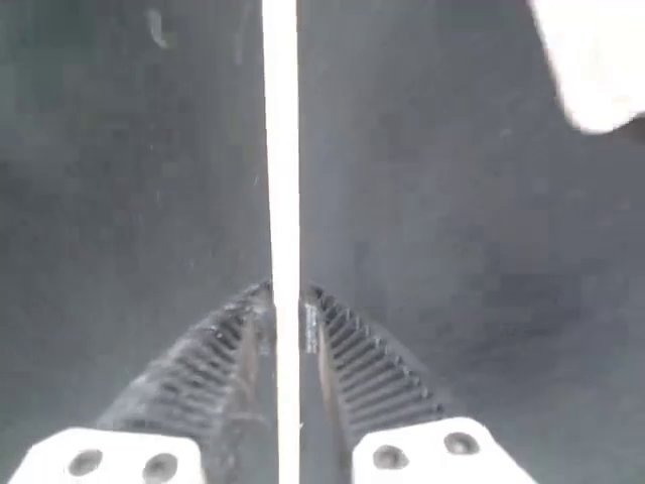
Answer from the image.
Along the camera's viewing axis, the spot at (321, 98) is 7.0 inches out.
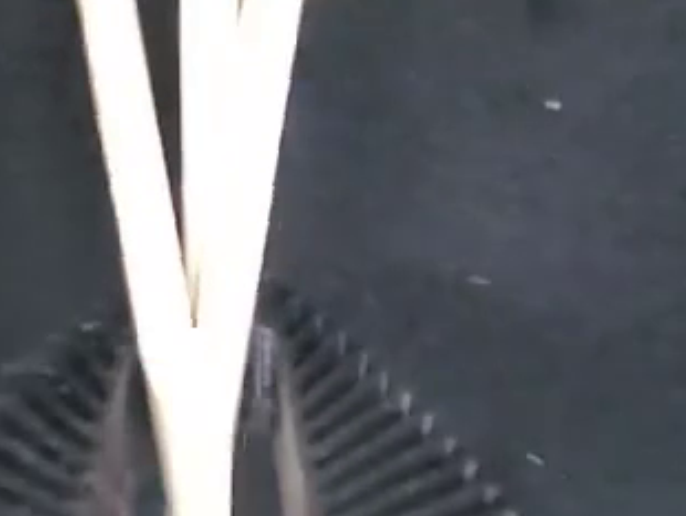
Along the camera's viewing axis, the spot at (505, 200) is 5.5 inches out.
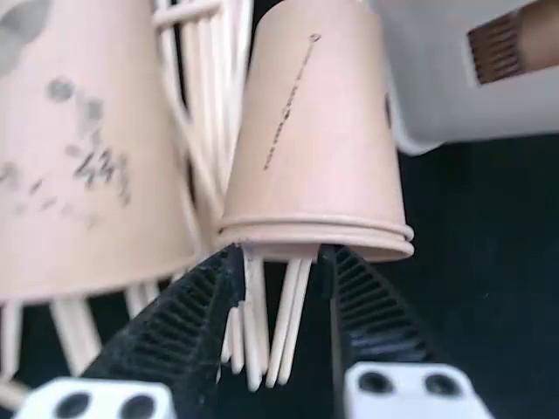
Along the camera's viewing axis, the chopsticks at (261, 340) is 7.6 inches out.
